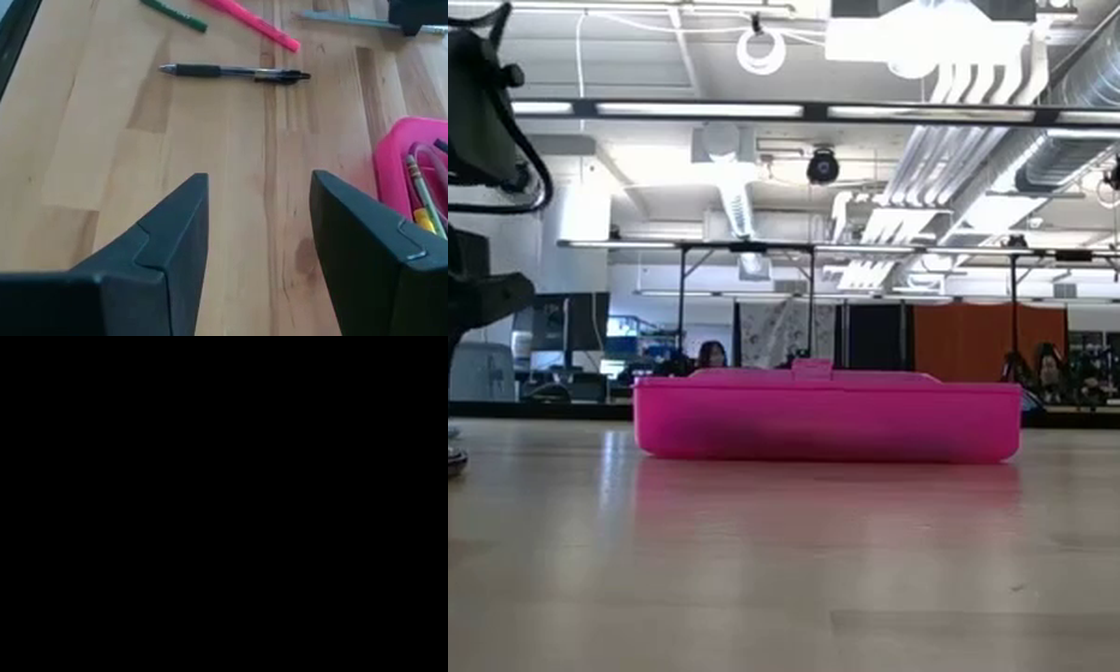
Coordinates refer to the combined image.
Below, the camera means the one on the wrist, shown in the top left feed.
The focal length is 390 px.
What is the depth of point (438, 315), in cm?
5.1
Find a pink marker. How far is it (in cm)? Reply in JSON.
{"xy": [242, 11], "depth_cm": 39.1}
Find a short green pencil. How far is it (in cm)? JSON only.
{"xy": [172, 12], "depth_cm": 37.5}
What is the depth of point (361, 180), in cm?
32.8
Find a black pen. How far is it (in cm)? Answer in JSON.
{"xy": [235, 73], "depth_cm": 35.4}
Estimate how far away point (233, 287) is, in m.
0.27
